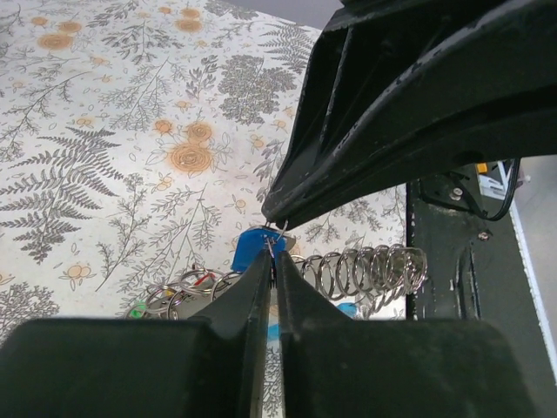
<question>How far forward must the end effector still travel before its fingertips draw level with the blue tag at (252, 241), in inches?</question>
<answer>0.2 inches.</answer>
